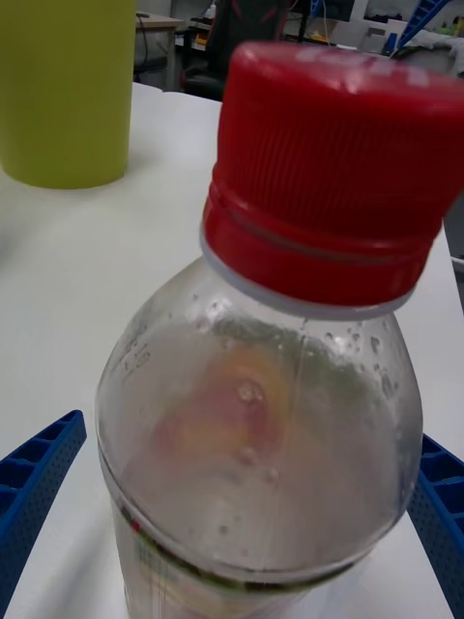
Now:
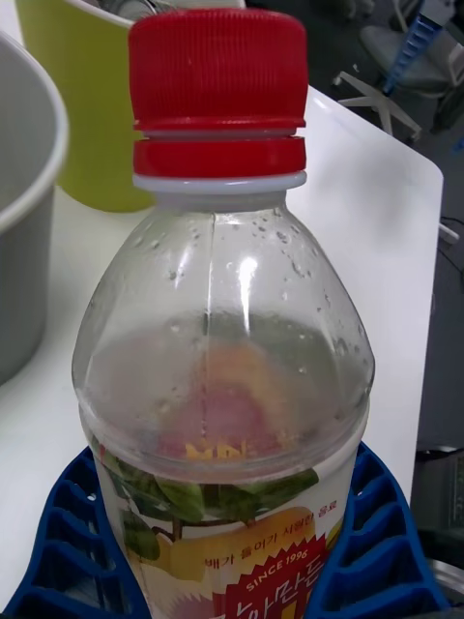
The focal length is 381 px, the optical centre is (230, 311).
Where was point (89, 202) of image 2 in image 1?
[36, 175]
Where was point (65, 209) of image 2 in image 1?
[13, 186]
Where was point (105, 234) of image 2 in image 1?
[53, 199]
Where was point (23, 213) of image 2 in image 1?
out of view
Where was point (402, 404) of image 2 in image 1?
[437, 314]
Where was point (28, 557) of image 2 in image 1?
out of view
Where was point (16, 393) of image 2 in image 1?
out of view
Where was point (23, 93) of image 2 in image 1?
out of view
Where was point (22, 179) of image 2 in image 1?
out of view
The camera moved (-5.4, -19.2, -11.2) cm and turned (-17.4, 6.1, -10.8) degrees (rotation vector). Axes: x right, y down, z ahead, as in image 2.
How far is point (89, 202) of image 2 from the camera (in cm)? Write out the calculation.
In image 1: (36, 175)
Lens distortion: small
Corrected for the turn = (36, 175) rotated by (17.4, -6.1, 10.8) degrees = (-15, -44)
Shift in y = -44 - 202 = -246 px
Pixels from centre = -44 - 311 = -355 px
Depth = (focal length * move down - pixels from centre * move ahead) / shift = (381 * (-19.2) - (-355) * (-11.2)) / (-246) = (-7315.2 - 3976) / (-246) = -11291.2 / (-246) = 45.9 cm
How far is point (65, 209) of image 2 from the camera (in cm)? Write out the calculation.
In image 1: (13, 186)
Lens distortion: small
Corrected for the turn = (13, 186) rotated by (17.4, -6.1, 10.8) degrees = (-47, -36)
Shift in y = -36 - 209 = -245 px
Pixels from centre = -36 - 311 = -347 px
Depth = (focal length * move down - pixels from centre * move ahead) / shift = (381 * (-19.2) - (-347) * (-11.2)) / (-245) = (-7315.2 - 3886.4) / (-245) = -11201.6 / (-245) = 45.7 cm
